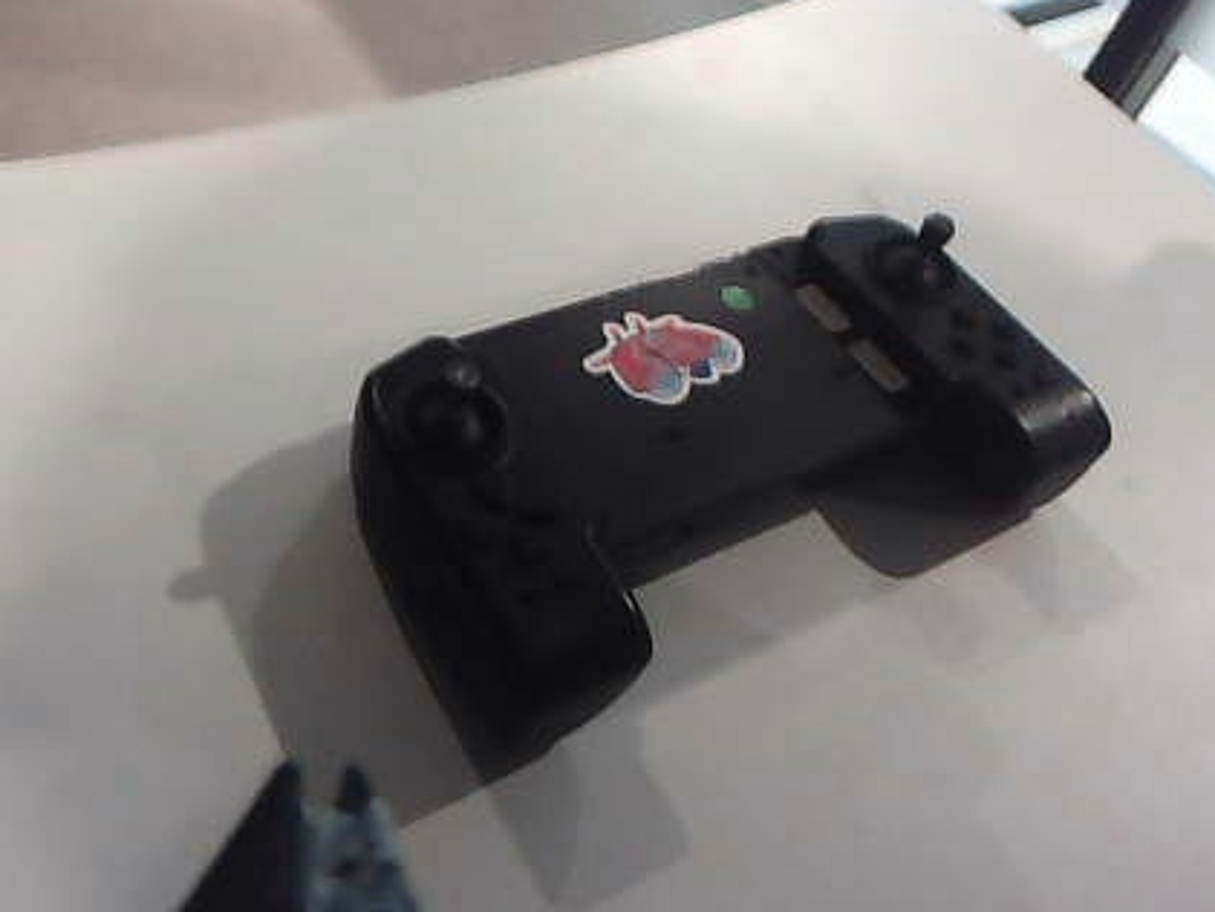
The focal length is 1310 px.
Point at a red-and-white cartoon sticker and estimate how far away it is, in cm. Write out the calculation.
Location: (656, 359)
Edges: (607, 341), (723, 376)
Size in the image = sqrt((723 - 607)^2 + (376 - 341)^2) = 121 px
Real size ≈ 3.5 cm
Depth = focal length * real size / size in the image = 1310 * 3.5 / 121 = 37.9 cm
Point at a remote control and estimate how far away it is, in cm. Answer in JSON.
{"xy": [535, 454], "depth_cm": 33.9}
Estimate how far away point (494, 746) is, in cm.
31.7
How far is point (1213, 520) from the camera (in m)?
0.42
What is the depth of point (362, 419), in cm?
34.5
